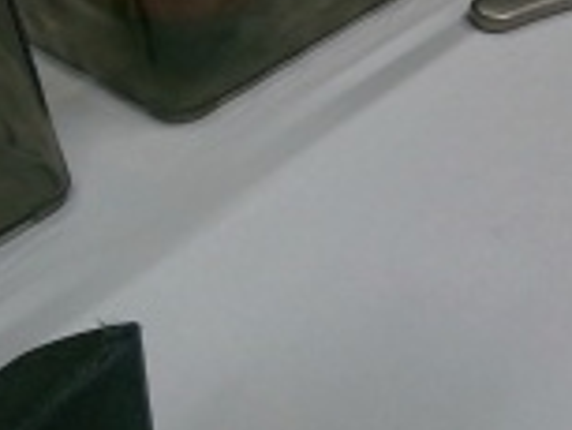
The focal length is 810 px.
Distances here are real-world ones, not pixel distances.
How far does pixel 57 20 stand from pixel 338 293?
11.5cm

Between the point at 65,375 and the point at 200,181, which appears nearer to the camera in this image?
the point at 65,375

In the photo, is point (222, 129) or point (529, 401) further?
point (222, 129)

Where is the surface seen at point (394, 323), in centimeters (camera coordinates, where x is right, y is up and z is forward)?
(2.4, -2.4, 18.0)

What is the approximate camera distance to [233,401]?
6.65 inches

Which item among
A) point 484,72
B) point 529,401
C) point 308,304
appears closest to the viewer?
point 529,401

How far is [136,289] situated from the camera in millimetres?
195

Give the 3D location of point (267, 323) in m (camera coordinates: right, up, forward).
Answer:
(-0.004, -0.024, 0.183)

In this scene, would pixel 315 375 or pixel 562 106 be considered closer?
pixel 315 375

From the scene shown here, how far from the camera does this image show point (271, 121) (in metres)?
0.24

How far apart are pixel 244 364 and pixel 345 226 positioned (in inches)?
1.85

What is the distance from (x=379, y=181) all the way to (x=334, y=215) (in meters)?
0.02

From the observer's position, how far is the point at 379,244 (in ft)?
0.65

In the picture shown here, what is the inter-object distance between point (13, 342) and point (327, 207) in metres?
0.08

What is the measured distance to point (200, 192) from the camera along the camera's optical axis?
218mm

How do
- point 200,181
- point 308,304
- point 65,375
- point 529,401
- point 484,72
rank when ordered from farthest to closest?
1. point 484,72
2. point 200,181
3. point 308,304
4. point 529,401
5. point 65,375

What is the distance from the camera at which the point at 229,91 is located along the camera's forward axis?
0.24 m

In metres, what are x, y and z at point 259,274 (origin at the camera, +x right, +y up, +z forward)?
(-0.005, -0.014, 0.195)

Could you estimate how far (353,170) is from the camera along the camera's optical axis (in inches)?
8.68

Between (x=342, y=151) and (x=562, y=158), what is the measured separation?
0.06 metres

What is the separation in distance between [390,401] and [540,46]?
0.486 feet

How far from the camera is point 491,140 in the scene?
0.23 metres

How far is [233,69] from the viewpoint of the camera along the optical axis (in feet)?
0.78
